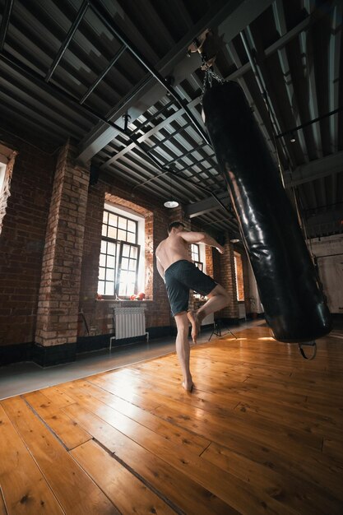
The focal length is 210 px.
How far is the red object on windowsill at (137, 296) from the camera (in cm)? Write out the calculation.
Opposite edges: (129, 296), (145, 296)
Real size ≈ 38.2 cm
Size in pixels = 145 - 129 = 16 px
Depth = focal length · real size / size in pixels = 210 · 38.2 / 16 = 501.4 cm
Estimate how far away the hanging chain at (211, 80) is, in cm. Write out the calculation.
Opposite edges: (204, 66), (204, 95)
Real size ≈ 19.2 cm
Size in pixels = 95 - 66 = 29 px
Depth = focal length · real size / size in pixels = 210 · 19.2 / 29 = 139.0 cm
